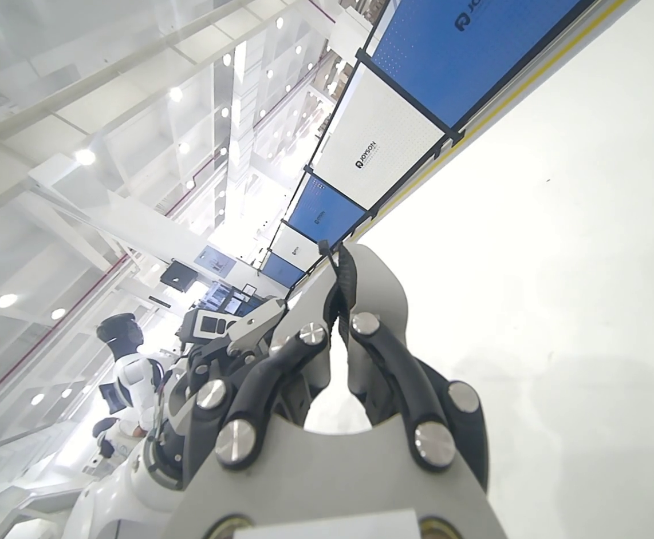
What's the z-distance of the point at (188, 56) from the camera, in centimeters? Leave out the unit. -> 336
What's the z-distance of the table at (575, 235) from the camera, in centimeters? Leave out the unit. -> 17
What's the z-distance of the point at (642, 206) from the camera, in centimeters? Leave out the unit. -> 14
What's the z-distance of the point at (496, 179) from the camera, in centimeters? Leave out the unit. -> 30
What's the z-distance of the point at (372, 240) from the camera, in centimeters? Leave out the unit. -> 64
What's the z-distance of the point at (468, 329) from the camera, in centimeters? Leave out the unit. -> 23
